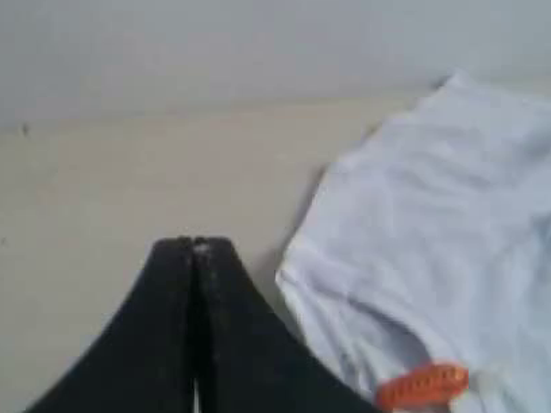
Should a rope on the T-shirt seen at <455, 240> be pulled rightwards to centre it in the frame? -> no
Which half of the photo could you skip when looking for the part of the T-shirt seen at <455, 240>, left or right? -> left
